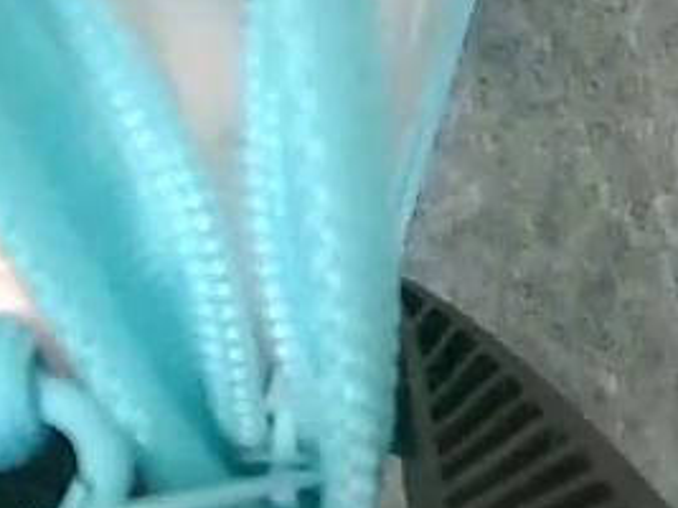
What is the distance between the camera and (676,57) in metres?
0.24

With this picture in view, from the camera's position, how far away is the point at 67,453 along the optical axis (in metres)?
0.10

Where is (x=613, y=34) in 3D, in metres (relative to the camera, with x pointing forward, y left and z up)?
(0.241, -0.059, 0.047)

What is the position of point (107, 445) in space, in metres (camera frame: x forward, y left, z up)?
(0.097, 0.019, -0.015)

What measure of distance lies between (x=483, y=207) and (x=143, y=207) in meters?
0.14

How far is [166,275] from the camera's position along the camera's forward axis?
4.14 inches

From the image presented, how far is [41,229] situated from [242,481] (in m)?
0.03

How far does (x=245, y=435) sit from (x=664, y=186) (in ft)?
0.51

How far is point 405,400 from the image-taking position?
118 mm

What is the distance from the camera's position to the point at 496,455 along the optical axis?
0.345 feet

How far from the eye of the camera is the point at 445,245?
0.23 meters

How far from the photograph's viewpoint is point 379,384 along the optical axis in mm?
116

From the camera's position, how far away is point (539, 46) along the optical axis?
239 millimetres

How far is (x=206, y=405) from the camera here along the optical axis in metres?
0.11

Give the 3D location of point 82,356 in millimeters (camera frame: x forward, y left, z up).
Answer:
(98, 21, -8)

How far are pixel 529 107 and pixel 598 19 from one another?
0.03 m

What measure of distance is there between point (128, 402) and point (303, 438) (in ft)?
0.07
